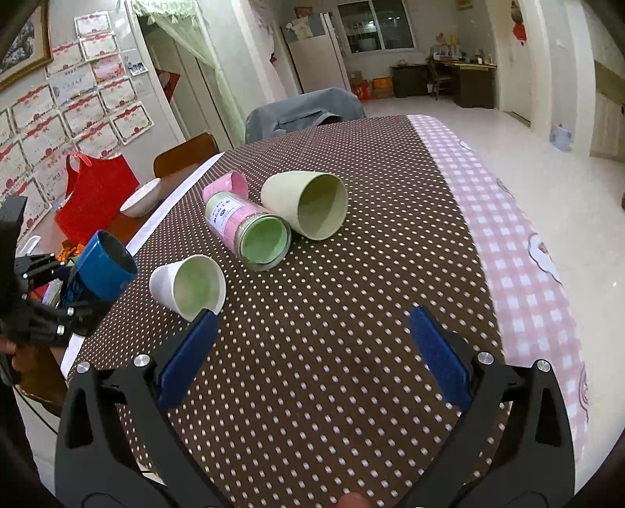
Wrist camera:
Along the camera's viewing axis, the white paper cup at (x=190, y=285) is 23.3 centimeters out.
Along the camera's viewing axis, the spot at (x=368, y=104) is 350.4 centimeters out.
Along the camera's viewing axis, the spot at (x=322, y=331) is 20.2 centimeters out.
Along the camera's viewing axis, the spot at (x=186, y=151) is 94.5 centimeters out.
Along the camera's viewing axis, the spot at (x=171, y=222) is 46.5 centimeters out.
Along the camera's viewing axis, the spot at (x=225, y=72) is 176.6 centimeters out.
